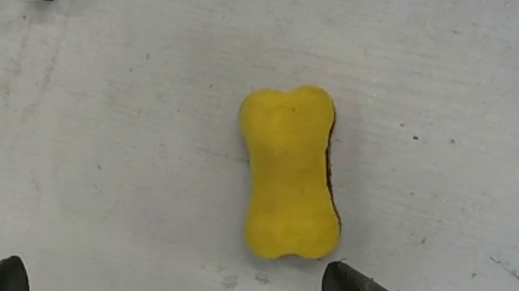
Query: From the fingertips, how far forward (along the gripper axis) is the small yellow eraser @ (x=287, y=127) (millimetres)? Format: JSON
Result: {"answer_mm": 97}
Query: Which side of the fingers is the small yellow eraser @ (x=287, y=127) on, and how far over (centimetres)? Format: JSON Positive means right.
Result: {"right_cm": 4.3}
